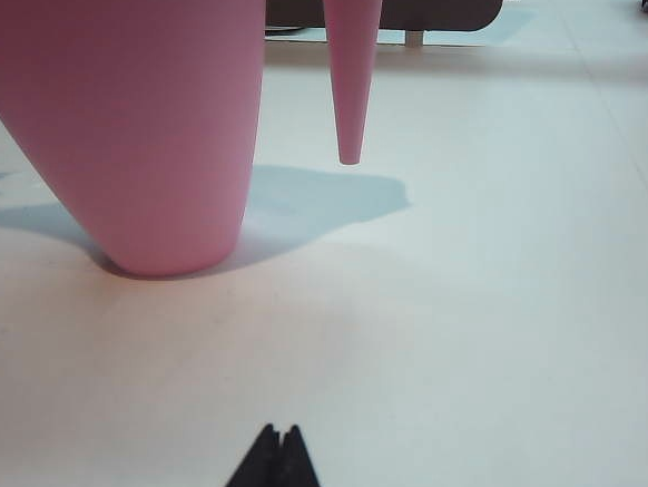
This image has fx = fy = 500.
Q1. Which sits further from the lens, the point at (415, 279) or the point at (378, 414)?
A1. the point at (415, 279)

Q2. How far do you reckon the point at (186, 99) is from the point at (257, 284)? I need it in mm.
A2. 121 mm

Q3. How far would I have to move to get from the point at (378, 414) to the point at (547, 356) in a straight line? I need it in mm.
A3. 95 mm

